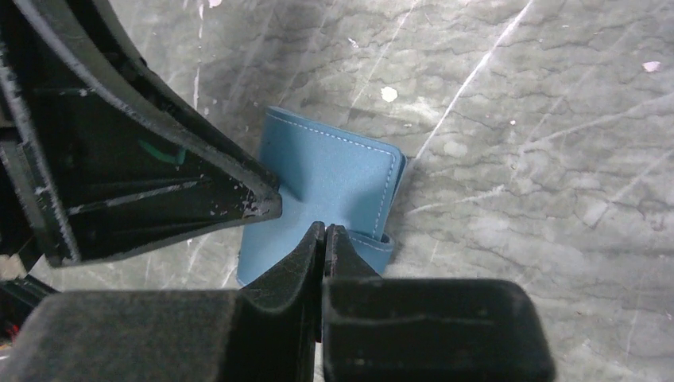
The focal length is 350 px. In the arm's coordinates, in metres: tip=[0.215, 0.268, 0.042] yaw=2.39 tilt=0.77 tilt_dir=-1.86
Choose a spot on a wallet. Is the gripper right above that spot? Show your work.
Wallet: pixel (338, 169)
Going straight down, the gripper lands at: (345, 222)
Offset right in the picture ≈ -0.005 m
Offset up in the picture ≈ 0.026 m
Picture right, in the arm's axes = (cos(yaw), sin(yaw)) = (cos(2.39), sin(2.39)) = (-0.731, 0.683)
Picture up, in the arm's axes = (-sin(yaw), cos(yaw)) = (-0.683, -0.731)
Move = offset right * picture right + offset up * picture up = -0.005 * (-0.731, 0.683) + 0.026 * (-0.683, -0.731) = (-0.014, -0.022) m
Target = tip + move = (0.215, 0.268) + (-0.014, -0.022) = (0.201, 0.246) m
Distance to move = sqrt((-0.014)^2 + (-0.022)^2) = 0.026 m
Lined up (within 0.02 m)? 0.026 >= 0.02, so no
